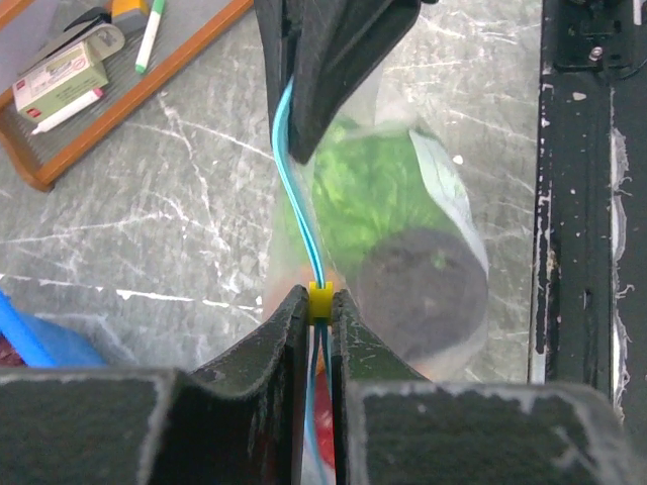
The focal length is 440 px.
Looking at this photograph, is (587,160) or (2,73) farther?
(2,73)

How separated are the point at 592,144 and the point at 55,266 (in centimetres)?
60.2

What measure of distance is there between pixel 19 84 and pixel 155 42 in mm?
178

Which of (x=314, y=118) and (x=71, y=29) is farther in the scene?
(x=71, y=29)

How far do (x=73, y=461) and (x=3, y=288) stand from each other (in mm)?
639

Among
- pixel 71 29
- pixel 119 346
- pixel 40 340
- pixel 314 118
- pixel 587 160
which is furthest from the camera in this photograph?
pixel 71 29

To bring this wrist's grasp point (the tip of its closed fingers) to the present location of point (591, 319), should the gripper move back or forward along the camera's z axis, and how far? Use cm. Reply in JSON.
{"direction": "forward", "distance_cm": 20.0}

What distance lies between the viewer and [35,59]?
59.0cm

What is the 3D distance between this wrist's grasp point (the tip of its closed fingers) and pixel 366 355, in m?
0.062

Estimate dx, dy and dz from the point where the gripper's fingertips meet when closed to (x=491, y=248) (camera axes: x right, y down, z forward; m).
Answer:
(0.154, -0.013, 0.244)

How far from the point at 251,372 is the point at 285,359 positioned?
0.038 feet

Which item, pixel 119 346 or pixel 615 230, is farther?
pixel 119 346

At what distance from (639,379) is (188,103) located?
55.1cm

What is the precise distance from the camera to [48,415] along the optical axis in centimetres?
3.3

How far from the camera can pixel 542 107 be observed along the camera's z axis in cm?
41.8

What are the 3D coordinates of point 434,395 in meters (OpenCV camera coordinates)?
(0.009, 0.012, 0.033)

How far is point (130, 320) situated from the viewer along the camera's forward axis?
0.480 metres

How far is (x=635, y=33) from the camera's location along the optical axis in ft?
1.341

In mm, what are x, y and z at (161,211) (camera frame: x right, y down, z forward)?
(-188, -36, 514)

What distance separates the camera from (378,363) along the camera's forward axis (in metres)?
0.083

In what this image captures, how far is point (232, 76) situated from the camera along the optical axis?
54.9 cm

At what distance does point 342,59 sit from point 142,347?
0.407 meters

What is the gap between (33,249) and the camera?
0.553 meters

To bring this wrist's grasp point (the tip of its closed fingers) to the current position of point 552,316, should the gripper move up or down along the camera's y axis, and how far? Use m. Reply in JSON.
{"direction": "down", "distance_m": 0.045}

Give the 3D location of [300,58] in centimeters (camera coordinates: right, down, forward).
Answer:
(-0.7, -6.2, 14.8)

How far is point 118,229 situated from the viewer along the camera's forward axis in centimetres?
52.4

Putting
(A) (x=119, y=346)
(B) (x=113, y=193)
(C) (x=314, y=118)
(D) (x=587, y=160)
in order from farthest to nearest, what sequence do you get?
(B) (x=113, y=193) → (A) (x=119, y=346) → (D) (x=587, y=160) → (C) (x=314, y=118)
